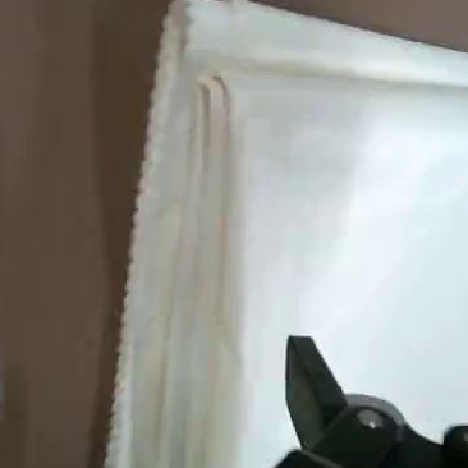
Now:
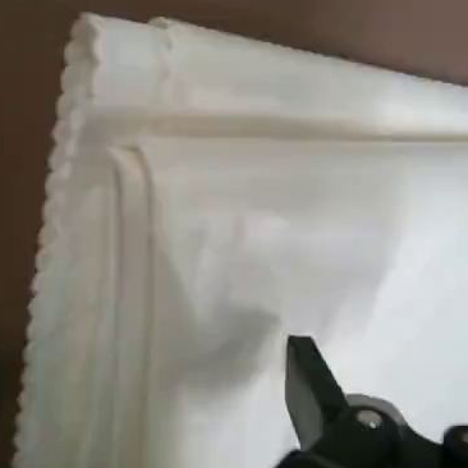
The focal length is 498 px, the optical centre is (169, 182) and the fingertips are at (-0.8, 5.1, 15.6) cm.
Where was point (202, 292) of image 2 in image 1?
[264, 190]
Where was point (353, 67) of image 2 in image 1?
[366, 33]
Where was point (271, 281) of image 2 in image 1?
[316, 185]
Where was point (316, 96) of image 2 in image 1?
[342, 52]
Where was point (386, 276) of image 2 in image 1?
[403, 191]
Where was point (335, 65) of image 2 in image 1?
[353, 31]
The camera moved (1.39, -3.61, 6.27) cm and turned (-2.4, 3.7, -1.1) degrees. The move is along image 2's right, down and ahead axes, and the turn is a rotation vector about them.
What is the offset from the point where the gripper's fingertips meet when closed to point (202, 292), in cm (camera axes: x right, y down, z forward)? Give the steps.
Same point in image 1: (264, 190)
Lens distortion: small
With the camera's turn undone = (264, 190) rotated by (2.4, -3.7, 1.1) degrees = (231, 171)
Shift in y = 171 - 292 = -121 px
Pixels from centre = 171 - 182 = -11 px
Depth = (focal length * move down - pixels from centre * move ahead) / shift = (498 * (-3.61) - (-11) * 6.27) / (-121) = (-1797.78 - (-68.97)) / (-121) = -1728.81 / (-121) = 14.3 cm
Right of the camera = (x - centre x) * depth / focal length = (202 - 169) * 14.3 / 498 = 0.9 cm
Down from the camera = (y - centre y) * depth / focal length = (292 - 182) * 14.3 / 498 = 3.2 cm
From the fingertips = (right, down, depth) - fingertips = (0.9, 3.2, 14.3) - (-0.8, 5.1, 15.6) = (1.7, -1.9, -1.3) cm
Is that point where the fingertips would close? no
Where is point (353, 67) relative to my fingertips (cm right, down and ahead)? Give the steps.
Same point in image 1: (366, 33)
Lens distortion: small
With the camera's turn undone = (366, 33) rotated by (2.4, -3.7, 1.1) degrees = (335, 17)
Shift in y = 17 - 67 = -50 px
Pixels from centre = 17 - 182 = -165 px
Depth = (focal length * move down - pixels from centre * move ahead) / shift = (498 * (-3.61) - (-165) * 6.27) / (-50) = (-1797.78 - (-1034.55)) / (-50) = -763.23 / (-50) = 15.3 cm
Right of the camera = (x - centre x) * depth / focal length = (353 - 169) * 15.3 / 498 = 5.7 cm
Down from the camera = (y - centre y) * depth / focal length = (67 - 182) * 15.3 / 498 = -3.5 cm
From the fingertips = (right, down, depth) - fingertips = (5.7, -3.5, 15.3) - (-0.8, 5.1, 15.6) = (6.5, -8.6, -0.3) cm
Is that point where the fingertips would close? no
